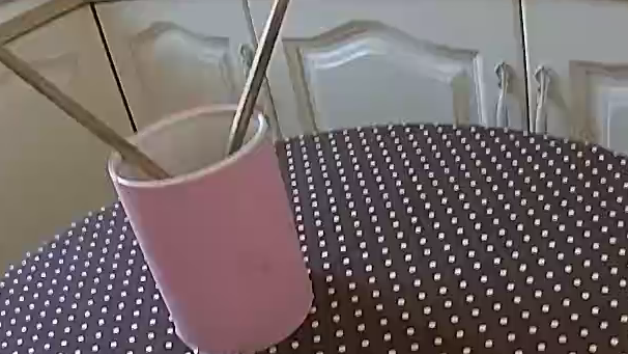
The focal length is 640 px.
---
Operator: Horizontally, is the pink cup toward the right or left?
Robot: Left
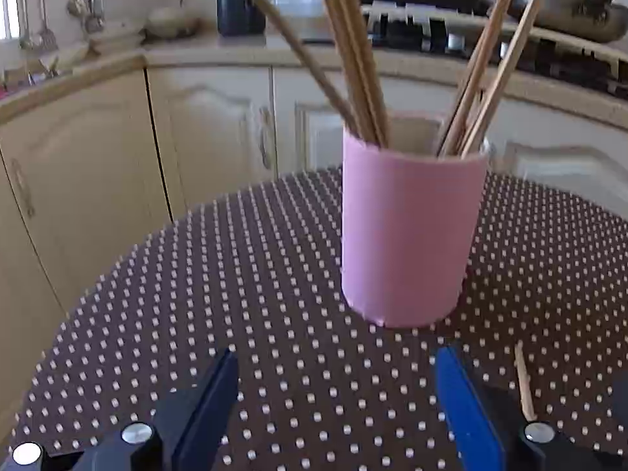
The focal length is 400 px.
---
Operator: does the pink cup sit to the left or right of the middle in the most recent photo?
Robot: Right
